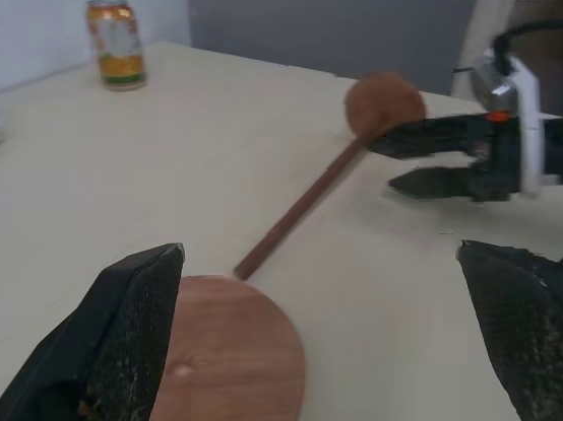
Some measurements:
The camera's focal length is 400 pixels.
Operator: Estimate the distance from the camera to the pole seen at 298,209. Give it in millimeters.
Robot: Around 337 millimetres
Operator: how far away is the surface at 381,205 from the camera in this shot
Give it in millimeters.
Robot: Around 353 millimetres
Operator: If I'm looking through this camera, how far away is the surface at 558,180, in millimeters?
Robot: Around 272 millimetres
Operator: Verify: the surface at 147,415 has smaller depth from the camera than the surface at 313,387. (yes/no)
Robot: Yes
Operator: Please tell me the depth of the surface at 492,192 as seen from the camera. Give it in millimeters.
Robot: Around 284 millimetres
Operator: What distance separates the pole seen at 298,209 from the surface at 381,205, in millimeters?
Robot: Around 76 millimetres
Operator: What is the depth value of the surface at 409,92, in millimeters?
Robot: Around 367 millimetres
